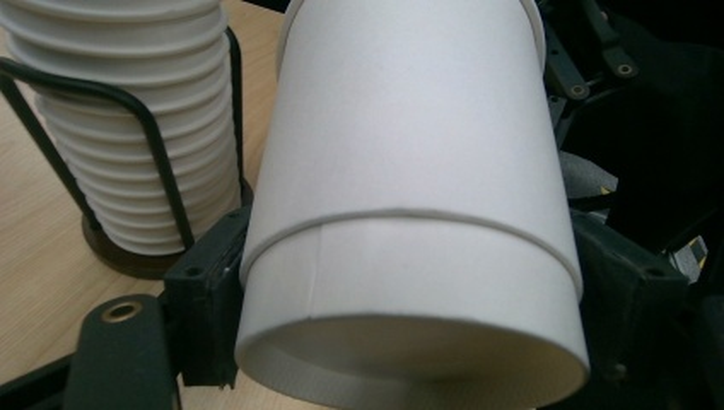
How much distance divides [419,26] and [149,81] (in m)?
0.128

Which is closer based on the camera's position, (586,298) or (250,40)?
(586,298)

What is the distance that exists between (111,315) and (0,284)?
223 mm

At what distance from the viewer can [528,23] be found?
91 mm

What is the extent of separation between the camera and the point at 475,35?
74 mm

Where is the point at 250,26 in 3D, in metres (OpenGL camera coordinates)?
(-0.152, 0.242, -0.499)

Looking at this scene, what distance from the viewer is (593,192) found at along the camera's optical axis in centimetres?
157.6

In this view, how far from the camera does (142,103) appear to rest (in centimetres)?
15.4

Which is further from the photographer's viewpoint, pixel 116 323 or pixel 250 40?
pixel 250 40

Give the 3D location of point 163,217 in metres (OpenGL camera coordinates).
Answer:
(-0.111, -0.007, -0.206)

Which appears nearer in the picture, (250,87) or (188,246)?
(188,246)

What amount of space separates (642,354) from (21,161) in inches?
14.76

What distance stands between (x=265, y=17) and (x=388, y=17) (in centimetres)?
52.6

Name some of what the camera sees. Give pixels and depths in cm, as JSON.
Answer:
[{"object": "held cup", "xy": [410, 159], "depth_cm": 5.8}]

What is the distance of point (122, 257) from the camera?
0.224m

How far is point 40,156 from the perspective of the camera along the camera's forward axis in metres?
0.281

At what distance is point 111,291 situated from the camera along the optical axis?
219 mm

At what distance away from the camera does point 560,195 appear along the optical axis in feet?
0.233
